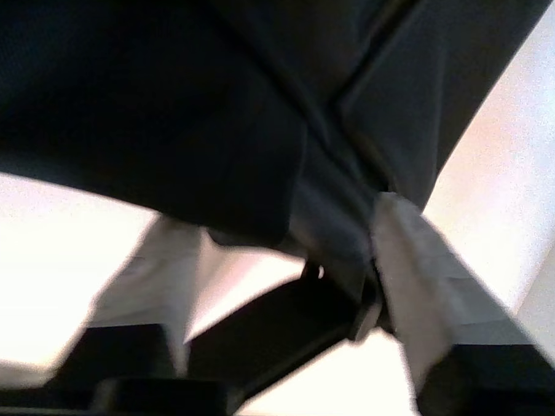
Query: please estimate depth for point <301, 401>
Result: Somewhere near 342 mm.
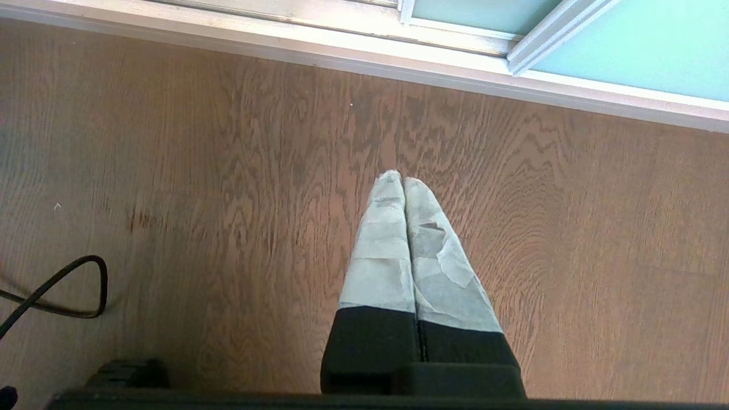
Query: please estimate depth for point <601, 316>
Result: Somewhere near 587 mm.
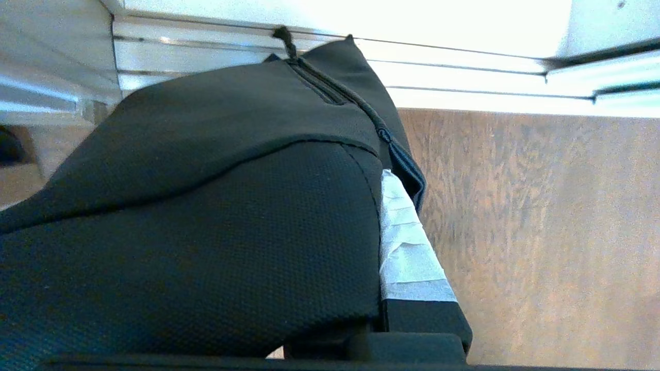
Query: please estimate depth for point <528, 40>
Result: Somewhere near 654 mm.
